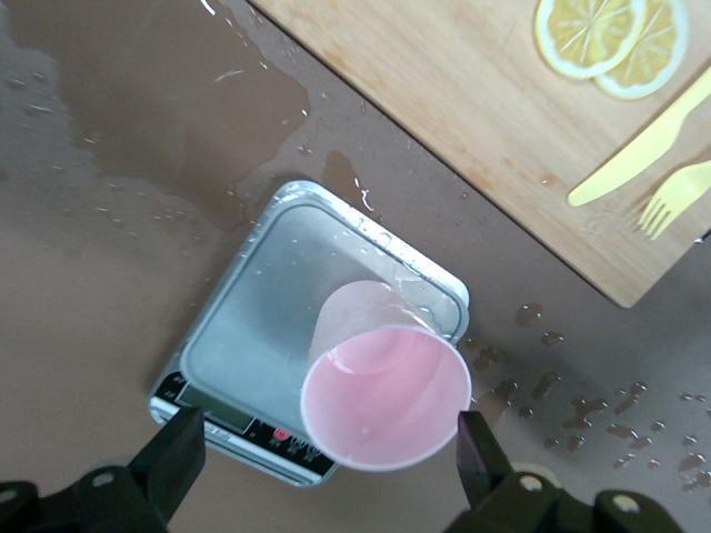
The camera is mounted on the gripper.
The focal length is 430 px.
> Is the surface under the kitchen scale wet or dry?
The surface is wet, with puddles and droplets of liquid on it.
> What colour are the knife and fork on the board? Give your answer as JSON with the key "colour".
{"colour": "yellow"}
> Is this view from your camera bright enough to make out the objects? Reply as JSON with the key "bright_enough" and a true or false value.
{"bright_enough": true}
> Is pixel (132, 222) set back farther from the camera than pixel (97, 430)? (yes/no)
No
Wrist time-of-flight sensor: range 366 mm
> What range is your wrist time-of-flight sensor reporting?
366 mm
